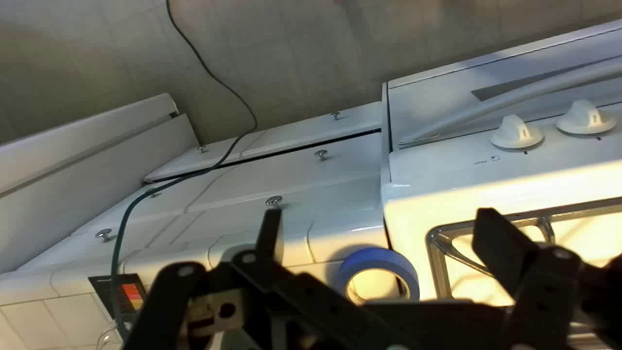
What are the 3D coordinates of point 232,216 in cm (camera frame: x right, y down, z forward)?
(-14.9, 7.1, 64.7)

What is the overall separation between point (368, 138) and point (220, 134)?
31.56 inches

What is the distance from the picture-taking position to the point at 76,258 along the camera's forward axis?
69.0cm

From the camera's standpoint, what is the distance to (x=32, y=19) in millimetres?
1471

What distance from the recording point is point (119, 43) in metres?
1.429

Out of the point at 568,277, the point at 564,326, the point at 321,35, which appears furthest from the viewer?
the point at 321,35

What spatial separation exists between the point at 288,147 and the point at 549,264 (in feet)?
2.985

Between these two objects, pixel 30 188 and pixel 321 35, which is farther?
pixel 321 35

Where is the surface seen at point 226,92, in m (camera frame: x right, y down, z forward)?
(-0.346, -0.336, 1.412)

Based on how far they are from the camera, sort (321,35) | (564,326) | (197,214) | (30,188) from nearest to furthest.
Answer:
1. (564,326)
2. (197,214)
3. (30,188)
4. (321,35)

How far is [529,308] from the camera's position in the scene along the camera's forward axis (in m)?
0.085

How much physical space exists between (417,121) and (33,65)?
171.9 centimetres

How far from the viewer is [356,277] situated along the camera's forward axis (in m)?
0.481

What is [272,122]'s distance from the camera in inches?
55.72

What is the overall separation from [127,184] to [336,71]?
2.619 feet

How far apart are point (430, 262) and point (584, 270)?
0.367 metres

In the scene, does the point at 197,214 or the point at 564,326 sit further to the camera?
the point at 197,214

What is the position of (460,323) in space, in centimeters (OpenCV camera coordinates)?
(3.6, 3.6, 8.9)

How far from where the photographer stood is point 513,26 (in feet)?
3.757

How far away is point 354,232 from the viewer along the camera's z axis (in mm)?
463

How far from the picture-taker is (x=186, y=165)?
1120 millimetres

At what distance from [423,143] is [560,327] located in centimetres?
47.8

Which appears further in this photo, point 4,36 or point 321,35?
point 4,36
